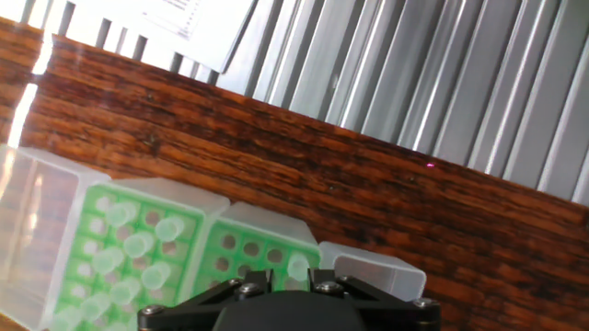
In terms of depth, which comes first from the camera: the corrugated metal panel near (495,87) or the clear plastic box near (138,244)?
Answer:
It's the clear plastic box.
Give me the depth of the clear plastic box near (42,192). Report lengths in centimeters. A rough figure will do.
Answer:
38 cm, roughly.
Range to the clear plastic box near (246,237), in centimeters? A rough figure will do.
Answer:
Roughly 30 cm from the viewpoint.
